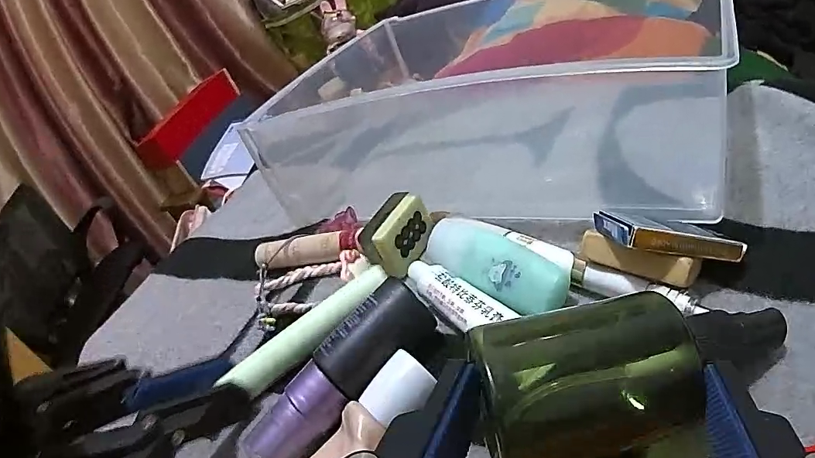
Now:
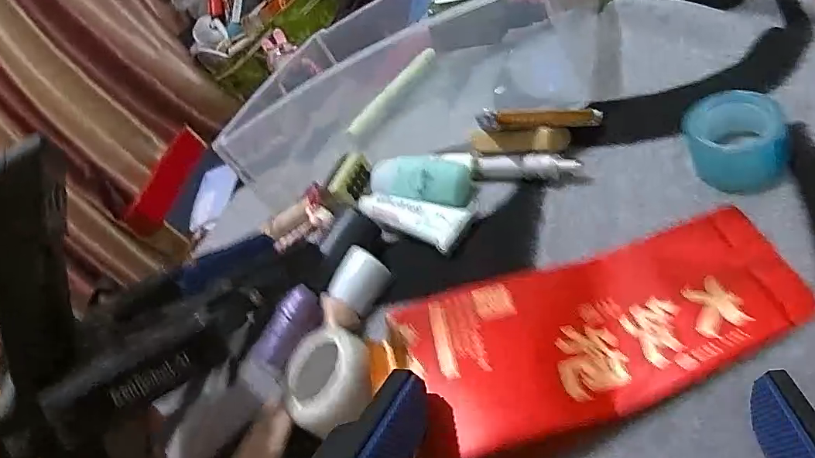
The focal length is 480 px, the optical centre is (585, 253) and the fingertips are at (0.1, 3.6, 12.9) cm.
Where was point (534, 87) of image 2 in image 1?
[658, 182]
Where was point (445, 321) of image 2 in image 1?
out of view
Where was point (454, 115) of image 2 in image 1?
[544, 177]
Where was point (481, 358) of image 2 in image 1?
out of view
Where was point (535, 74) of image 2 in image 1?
[661, 166]
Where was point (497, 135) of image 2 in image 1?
[624, 251]
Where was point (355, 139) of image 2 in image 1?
[408, 158]
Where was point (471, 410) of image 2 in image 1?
out of view
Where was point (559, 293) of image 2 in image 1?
out of view
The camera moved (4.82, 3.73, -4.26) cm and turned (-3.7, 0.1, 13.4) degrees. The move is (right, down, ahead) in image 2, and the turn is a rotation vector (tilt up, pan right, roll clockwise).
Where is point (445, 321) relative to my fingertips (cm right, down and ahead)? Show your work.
Same point in image 1: out of view, so can't triangulate
Estimated depth ≈ 13.6 cm
Right of the camera ≈ -4.1 cm
Down from the camera ≈ 2.0 cm
Offset = (right, down, depth) - fingertips = (-4.1, 2.0, 13.6) - (0.1, 3.6, 12.9) = (-4.2, -1.6, 0.7) cm
Between the fingers? maybe
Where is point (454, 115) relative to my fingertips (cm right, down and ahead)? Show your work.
Same point in image 1: (544, 177)
Lens distortion: too large to triangulate
Estimated depth ≈ 24.0 cm
Right of the camera ≈ -6.9 cm
Down from the camera ≈ -7.3 cm
Offset = (right, down, depth) - fingertips = (-6.9, -7.3, 24.0) - (0.1, 3.6, 12.9) = (-7.0, -10.9, 11.1) cm
Between the fingers? no
